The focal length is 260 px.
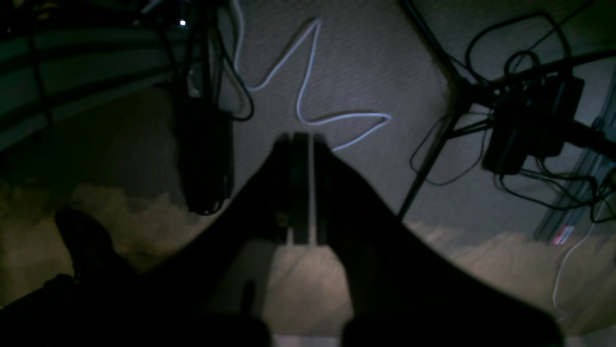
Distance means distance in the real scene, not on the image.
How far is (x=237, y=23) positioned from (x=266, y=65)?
0.054 m

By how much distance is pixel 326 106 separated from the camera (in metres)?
0.371

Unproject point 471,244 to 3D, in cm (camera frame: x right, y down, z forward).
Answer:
(36.5, 15.8, 58.7)

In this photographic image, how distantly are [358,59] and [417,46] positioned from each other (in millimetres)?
79

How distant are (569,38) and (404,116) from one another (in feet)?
0.833

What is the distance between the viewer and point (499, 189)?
0.514 m

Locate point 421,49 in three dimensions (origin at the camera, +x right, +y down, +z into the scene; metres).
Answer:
(0.149, -0.164, 0.349)

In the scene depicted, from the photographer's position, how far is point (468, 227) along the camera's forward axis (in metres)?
0.557

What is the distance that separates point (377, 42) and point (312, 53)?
8.4cm

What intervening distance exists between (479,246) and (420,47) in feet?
1.569

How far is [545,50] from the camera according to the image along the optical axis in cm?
37.3

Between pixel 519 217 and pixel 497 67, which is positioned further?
pixel 519 217

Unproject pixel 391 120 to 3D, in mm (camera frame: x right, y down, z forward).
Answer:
(123, -79, 393)

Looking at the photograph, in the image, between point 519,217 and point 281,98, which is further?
point 519,217

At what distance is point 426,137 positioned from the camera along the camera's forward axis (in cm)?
41.6

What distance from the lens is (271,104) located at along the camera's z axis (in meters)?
0.359

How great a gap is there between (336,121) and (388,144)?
0.308 ft

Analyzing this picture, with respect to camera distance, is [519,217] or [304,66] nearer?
[304,66]

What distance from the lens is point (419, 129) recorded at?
0.407 m

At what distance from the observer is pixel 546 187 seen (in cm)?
52.9

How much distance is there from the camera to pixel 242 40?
31.4cm
